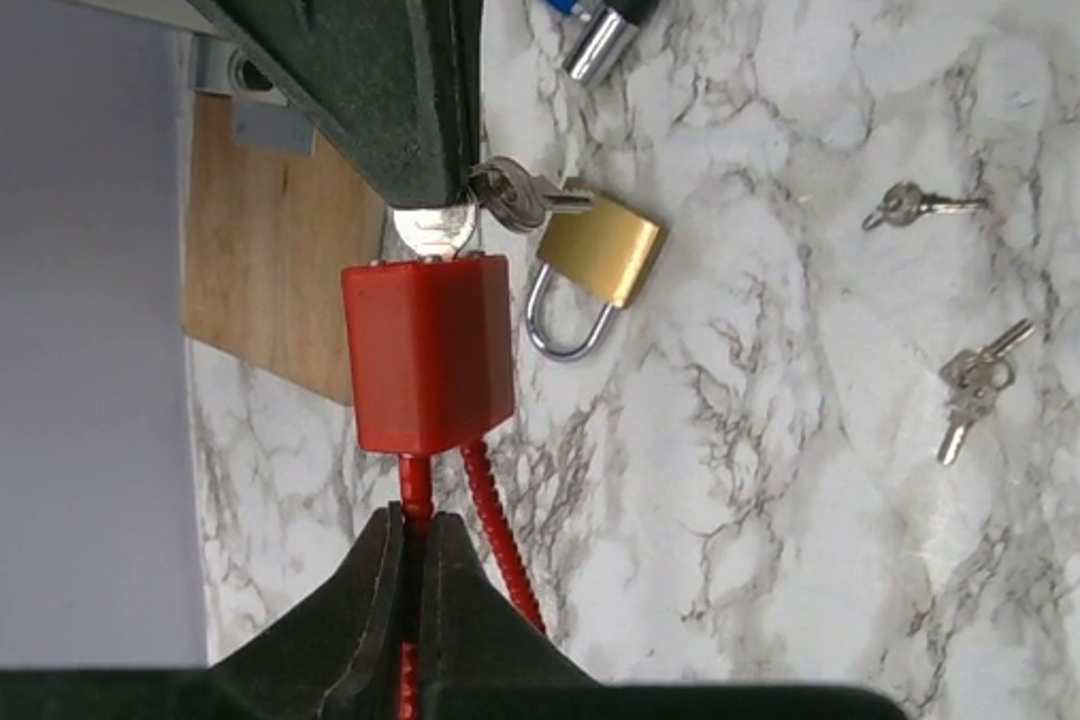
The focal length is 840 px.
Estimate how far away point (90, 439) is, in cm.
71.7
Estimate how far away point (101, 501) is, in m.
0.73
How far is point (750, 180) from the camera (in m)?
0.42
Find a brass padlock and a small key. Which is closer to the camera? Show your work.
Brass padlock: pixel (606, 250), depth ≈ 46.3 cm
Small key: pixel (908, 201), depth ≈ 37.9 cm
Comparison: 37.9 < 46.3
Answer: small key
